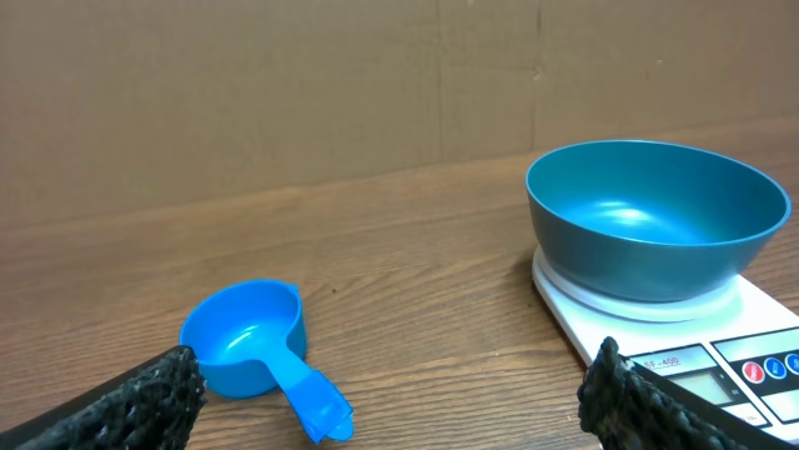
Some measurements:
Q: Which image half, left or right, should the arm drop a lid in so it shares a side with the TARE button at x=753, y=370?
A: Right.
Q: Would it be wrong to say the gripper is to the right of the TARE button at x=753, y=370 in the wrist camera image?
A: Yes.
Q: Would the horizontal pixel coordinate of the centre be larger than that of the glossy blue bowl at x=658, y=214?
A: No.
